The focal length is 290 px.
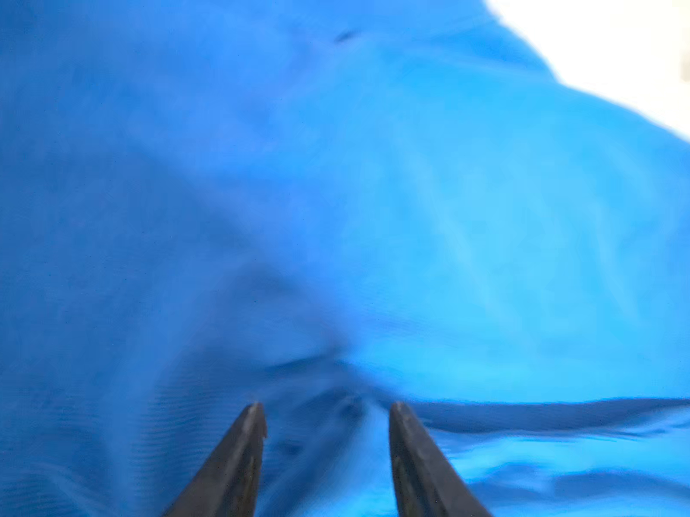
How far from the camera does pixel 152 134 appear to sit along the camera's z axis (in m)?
0.100

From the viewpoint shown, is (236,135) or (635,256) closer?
(236,135)

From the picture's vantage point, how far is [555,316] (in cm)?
15.1

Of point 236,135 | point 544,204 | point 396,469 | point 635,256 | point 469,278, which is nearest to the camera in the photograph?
point 396,469

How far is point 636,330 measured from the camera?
0.170 metres

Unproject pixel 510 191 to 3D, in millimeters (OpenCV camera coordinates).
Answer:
(80, -30, 147)

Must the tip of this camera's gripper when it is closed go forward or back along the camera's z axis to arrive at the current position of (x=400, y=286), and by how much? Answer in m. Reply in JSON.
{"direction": "forward", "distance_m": 0.029}

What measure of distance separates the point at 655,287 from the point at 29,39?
0.308m

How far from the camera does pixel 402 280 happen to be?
12.3cm

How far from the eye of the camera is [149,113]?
10.0cm

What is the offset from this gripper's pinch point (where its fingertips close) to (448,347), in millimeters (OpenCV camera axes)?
(51, -15, 32)

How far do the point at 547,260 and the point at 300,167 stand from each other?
0.130 metres

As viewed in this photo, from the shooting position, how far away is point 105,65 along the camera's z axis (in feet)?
0.317

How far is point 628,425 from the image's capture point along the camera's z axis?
0.154 metres

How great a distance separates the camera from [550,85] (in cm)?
16.1

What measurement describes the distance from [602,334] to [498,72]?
136mm

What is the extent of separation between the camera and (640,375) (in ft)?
0.543

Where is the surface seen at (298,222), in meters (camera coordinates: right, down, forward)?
(-0.019, -0.013, 0.113)

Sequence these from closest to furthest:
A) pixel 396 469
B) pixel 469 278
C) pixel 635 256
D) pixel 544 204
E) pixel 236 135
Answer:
pixel 396 469
pixel 236 135
pixel 469 278
pixel 544 204
pixel 635 256

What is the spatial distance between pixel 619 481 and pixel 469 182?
147 mm

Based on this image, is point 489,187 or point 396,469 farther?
point 489,187

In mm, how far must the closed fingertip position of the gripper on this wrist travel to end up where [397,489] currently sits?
27

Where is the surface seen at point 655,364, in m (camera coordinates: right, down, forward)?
(0.168, 0.054, 0.171)

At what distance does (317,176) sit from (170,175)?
0.055 metres

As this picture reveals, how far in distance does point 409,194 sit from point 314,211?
42mm

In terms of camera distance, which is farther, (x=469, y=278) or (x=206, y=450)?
(x=469, y=278)

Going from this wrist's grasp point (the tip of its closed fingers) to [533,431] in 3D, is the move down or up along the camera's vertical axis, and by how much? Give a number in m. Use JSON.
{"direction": "down", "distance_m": 0.024}
